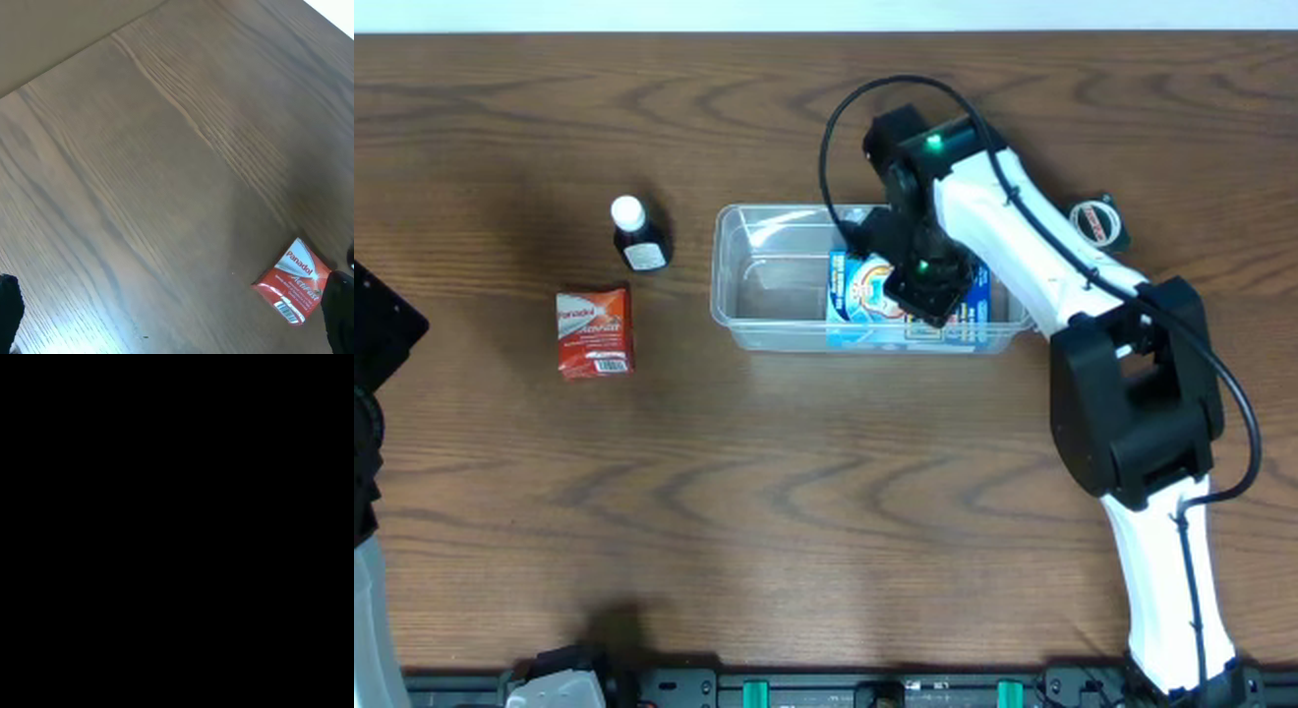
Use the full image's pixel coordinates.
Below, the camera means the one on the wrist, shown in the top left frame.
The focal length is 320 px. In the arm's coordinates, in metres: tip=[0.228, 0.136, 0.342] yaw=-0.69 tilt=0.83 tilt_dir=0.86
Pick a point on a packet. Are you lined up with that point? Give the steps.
Packet: pixel (292, 280)
Spot straight below the gripper: (155, 299)
Error right in the picture ~ 0.171 m
Error up in the picture ~ 0.023 m
Picture right, in the arm's axes = (cos(yaw), sin(yaw)) = (cos(-0.69), sin(-0.69)) = (0.771, -0.637)
Picture up, in the arm's axes = (-sin(yaw), cos(yaw)) = (0.637, 0.771)
Move = error right * picture right + error up * picture up = 0.171 * (0.771, -0.637) + 0.023 * (0.637, 0.771) = (0.146, -0.091) m
Target = tip + move = (0.228, 0.136) + (0.146, -0.091) = (0.374, 0.045) m
Distance to move = sqrt(0.146**2 + (-0.091)**2) = 0.172 m
Lined up (within 0.02 m)? 0.172 >= 0.02, so no
